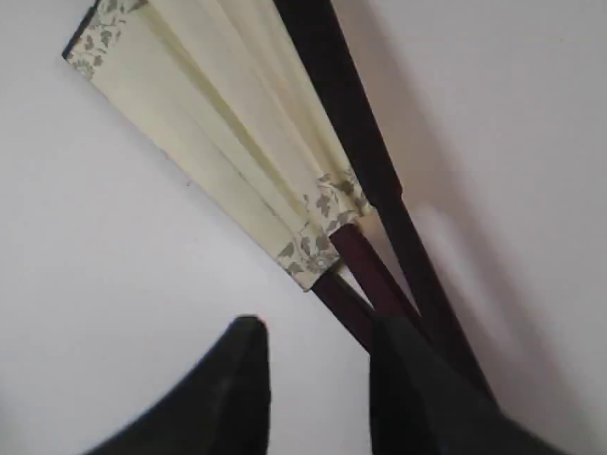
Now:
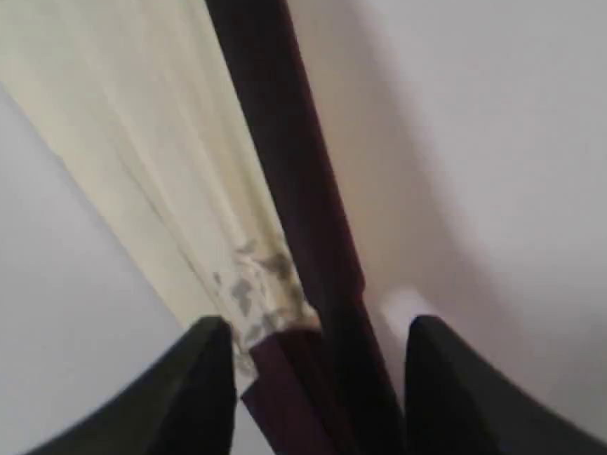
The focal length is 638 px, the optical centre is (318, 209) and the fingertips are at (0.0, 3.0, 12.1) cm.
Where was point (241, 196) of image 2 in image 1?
[320, 145]
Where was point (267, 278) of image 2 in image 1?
[338, 193]
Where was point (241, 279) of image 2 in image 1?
[322, 195]
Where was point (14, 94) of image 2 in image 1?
[125, 110]
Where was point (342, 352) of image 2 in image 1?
[396, 235]
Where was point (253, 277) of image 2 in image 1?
[330, 193]
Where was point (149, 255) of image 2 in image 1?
[239, 206]
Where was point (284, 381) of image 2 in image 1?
[356, 253]
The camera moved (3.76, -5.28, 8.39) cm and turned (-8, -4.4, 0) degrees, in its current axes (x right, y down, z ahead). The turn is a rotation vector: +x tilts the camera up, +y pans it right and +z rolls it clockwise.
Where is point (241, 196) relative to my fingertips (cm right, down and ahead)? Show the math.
Same point in image 1: (320, 145)
Lens distortion: small
Without the rotation = (320, 145) rotated by (8, 4.4, 0) degrees = (370, 53)
Shift in y = 53 - 196 = -143 px
Pixels from centre = 53 - 209 = -156 px
Depth = (focal length · move down - pixels from centre · move ahead) / shift = (638 · (-5.28) - (-156) · 8.39) / (-143) = (-3368.64 - (-1308.84)) / (-143) = -2059.8 / (-143) = 14.4 cm
Right of the camera = (x - centre x) · depth / focal length = (241 - 318) · 14.4 / 638 = -1.7 cm
Down from the camera = (y - centre y) · depth / focal length = (196 - 209) · 14.4 / 638 = -0.3 cm
From the fingertips = (right, down, depth) - fingertips = (-1.7, -0.3, 14.4) - (0.0, 3.0, 12.1) = (-1.7, -3.3, 2.3) cm
Between the fingers? no
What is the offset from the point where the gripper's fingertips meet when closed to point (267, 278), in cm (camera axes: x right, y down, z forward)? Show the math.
Same point in image 1: (338, 193)
Lens distortion: small
Without the rotation = (338, 193) rotated by (8, 4.4, 0) degrees = (388, 103)
Shift in y = 103 - 278 = -175 px
Pixels from centre = 103 - 209 = -106 px
Depth = (focal length · move down - pixels from centre · move ahead) / shift = (638 · (-5.28) - (-106) · 8.39) / (-175) = (-3368.64 - (-889.34)) / (-175) = -2479.3 / (-175) = 14.2 cm
Right of the camera = (x - centre x) · depth / focal length = (267 - 318) · 14.2 / 638 = -1.1 cm
Down from the camera = (y - centre y) · depth / focal length = (278 - 209) · 14.2 / 638 = 1.5 cm
From the fingertips = (right, down, depth) - fingertips = (-1.1, 1.5, 14.2) - (0.0, 3.0, 12.1) = (-1.1, -1.5, 2.1) cm
Between the fingers? no
